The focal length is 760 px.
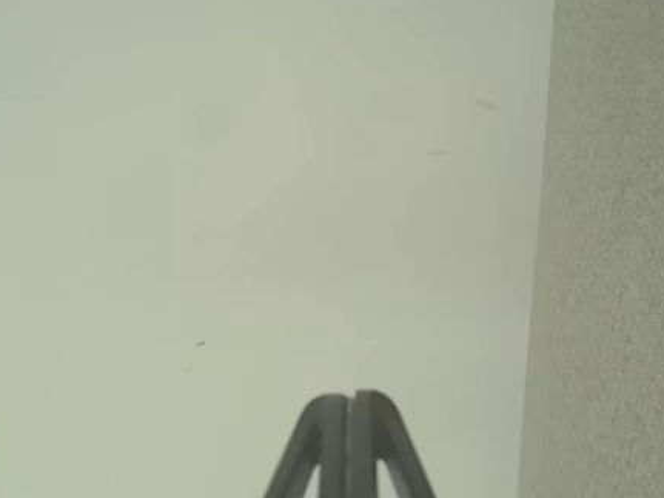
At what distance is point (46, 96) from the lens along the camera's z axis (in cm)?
43.1

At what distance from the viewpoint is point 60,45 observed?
435mm

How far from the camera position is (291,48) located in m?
0.446

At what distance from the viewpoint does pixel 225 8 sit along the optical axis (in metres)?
0.436

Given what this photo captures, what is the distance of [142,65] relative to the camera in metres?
0.431
